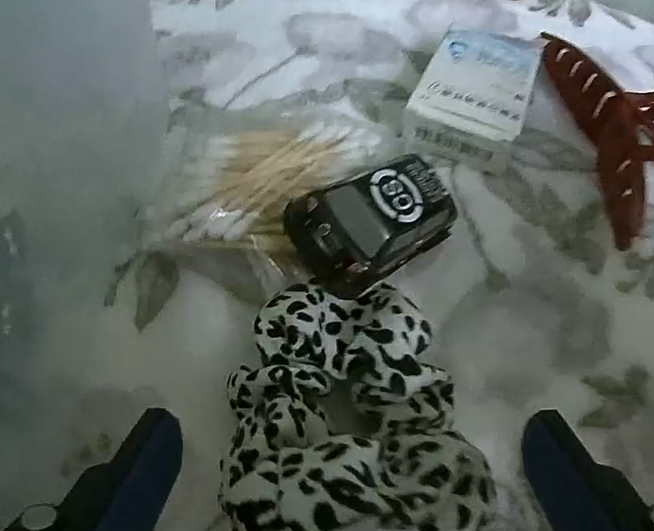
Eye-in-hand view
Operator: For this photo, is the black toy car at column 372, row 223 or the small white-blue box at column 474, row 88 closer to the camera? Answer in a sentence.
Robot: That's the black toy car.
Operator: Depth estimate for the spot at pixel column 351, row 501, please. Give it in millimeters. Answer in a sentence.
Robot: It's roughly 90 millimetres from the lens.
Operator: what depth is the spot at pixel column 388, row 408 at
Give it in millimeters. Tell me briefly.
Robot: About 131 millimetres.
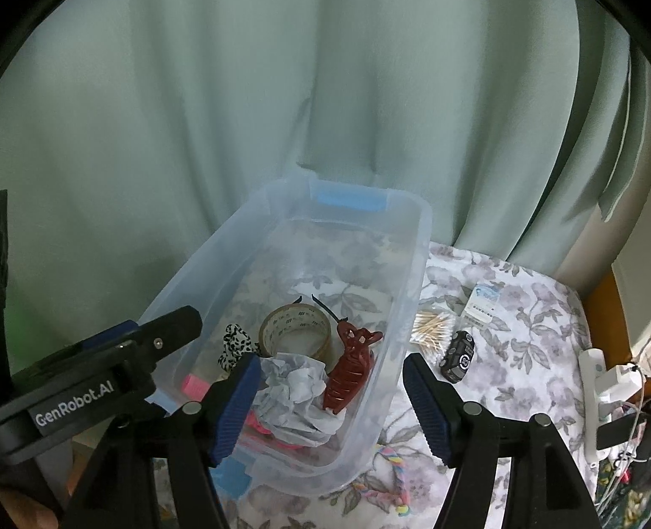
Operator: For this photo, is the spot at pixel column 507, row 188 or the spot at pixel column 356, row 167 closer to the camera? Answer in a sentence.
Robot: That's the spot at pixel column 507, row 188.
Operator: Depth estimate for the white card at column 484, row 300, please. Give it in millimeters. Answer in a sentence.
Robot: It's roughly 333 millimetres from the lens.
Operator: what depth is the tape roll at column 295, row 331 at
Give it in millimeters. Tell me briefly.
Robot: About 351 millimetres.
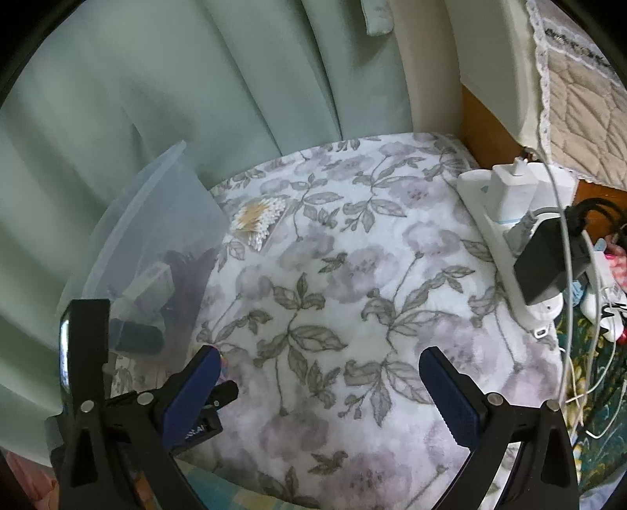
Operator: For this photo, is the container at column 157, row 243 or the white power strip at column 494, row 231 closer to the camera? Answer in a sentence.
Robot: That's the white power strip.
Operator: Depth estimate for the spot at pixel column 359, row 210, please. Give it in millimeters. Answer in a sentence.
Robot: It's roughly 288 millimetres from the lens.
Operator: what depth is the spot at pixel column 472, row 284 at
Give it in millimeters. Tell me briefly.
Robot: About 190 millimetres.
